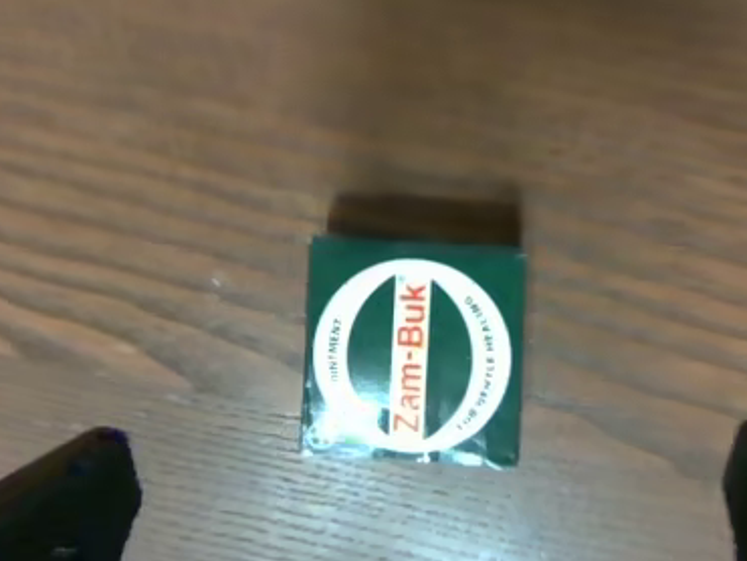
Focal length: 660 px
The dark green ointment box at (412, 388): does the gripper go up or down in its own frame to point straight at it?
down
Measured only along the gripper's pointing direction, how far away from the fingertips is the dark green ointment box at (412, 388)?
0.076 metres
